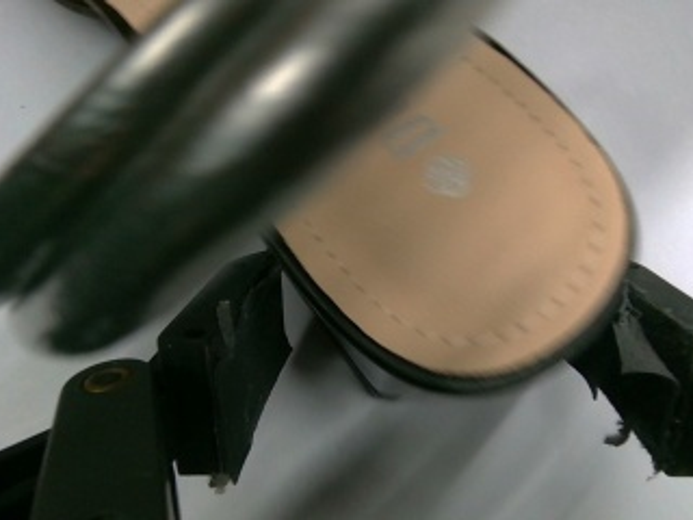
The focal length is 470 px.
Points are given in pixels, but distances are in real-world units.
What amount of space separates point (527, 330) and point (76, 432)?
6.6 cm

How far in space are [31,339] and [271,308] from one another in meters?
0.07

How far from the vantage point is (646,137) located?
0.430 feet

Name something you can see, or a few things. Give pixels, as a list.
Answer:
- blurred dark strap (178, 139)

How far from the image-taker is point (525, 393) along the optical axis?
0.11m

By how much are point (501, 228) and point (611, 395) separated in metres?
0.03

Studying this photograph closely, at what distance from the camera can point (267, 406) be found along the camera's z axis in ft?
0.37

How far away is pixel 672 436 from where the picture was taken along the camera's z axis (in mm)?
64

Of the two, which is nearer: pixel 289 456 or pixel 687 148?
pixel 289 456

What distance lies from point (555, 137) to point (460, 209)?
0.081ft

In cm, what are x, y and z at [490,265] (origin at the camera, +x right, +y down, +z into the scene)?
(2.6, 0.1, 8.3)

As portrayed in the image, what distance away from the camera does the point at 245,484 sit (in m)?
0.11

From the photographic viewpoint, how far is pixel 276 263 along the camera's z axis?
9.2 centimetres

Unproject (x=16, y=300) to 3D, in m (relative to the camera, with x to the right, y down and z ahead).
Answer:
(-0.079, 0.010, 0.120)

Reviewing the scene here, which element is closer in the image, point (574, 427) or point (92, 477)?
point (92, 477)

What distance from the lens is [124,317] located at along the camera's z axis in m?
0.12

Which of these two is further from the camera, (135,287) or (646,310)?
(135,287)

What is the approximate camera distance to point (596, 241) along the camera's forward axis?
7.2cm
